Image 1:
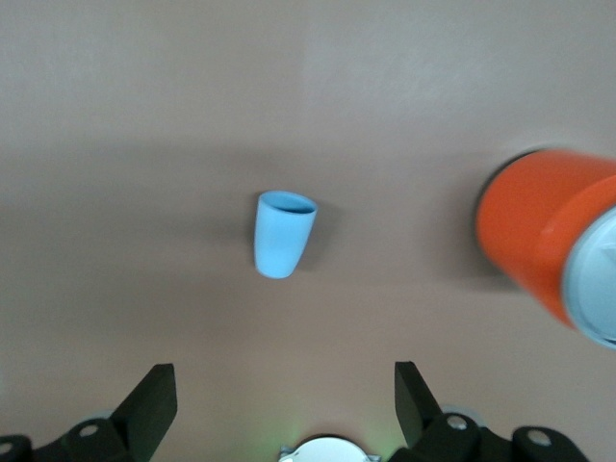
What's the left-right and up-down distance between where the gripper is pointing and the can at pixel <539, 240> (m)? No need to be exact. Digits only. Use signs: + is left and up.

[-0.24, +0.03]

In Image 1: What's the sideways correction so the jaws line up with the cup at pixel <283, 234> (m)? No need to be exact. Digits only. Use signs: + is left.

+0.02

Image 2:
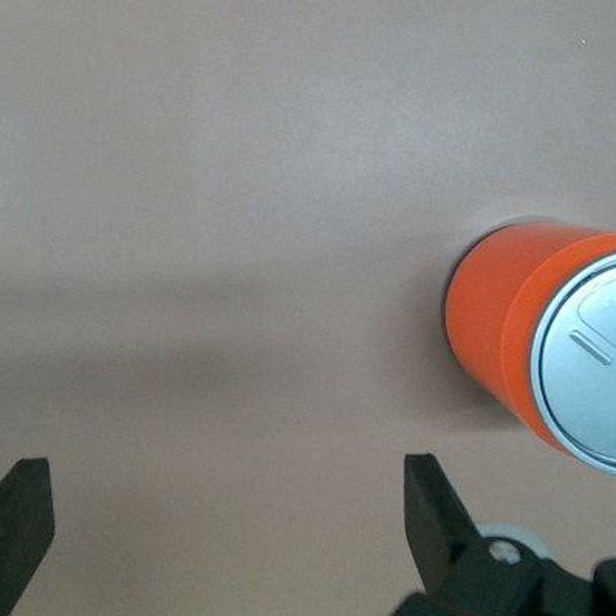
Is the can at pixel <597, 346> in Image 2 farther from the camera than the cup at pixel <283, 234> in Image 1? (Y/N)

N

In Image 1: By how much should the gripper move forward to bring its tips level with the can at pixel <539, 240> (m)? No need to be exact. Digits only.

0.21

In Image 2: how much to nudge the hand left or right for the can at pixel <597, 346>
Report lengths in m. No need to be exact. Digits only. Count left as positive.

-0.24

